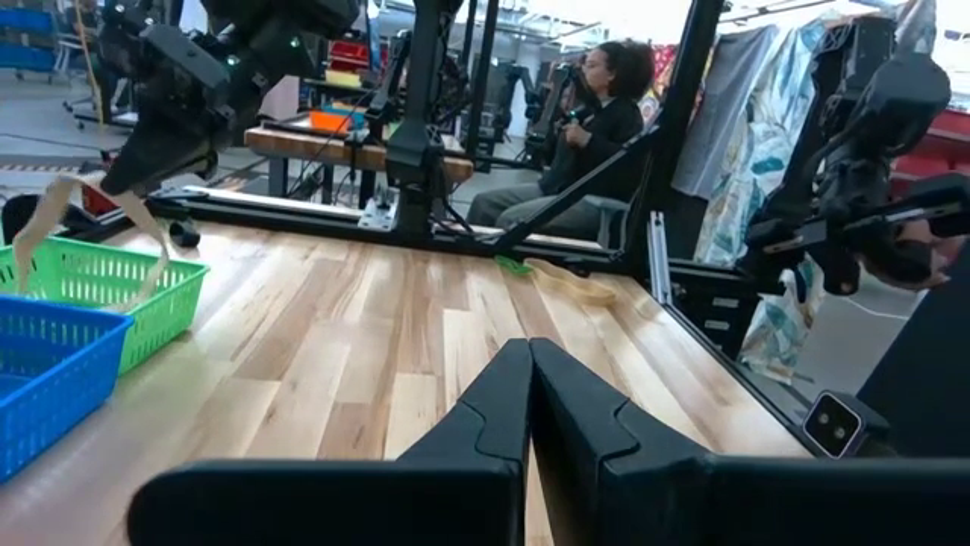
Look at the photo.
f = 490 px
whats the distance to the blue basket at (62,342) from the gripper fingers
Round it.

I estimate 37 cm.

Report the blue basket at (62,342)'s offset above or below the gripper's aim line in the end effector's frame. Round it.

Move 10 cm down.

